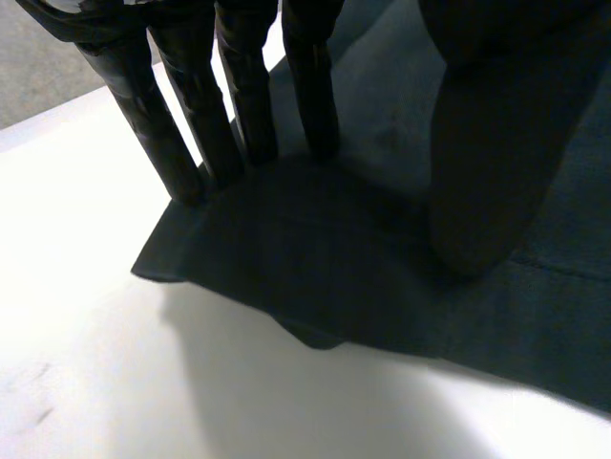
**Depth estimate for the point at (70, 110), please. I need it in centimeters.**
55 cm

**How far away does the point at (21, 39) sit from the point where this was shot, in centimeters?**
53 cm

**Give the depth of the point at (46, 101) relative to the camera. I need it in centimeters.**
58 cm

**Is the gap between the camera and the point at (18, 139) smaller than 31 cm? Reply YES or NO.**
NO

**Of the point at (68, 99) and the point at (102, 110), which has the smaller depth?**
The point at (102, 110)

**What distance is the point at (31, 111) from the camera at, in centimeters?**
57 cm

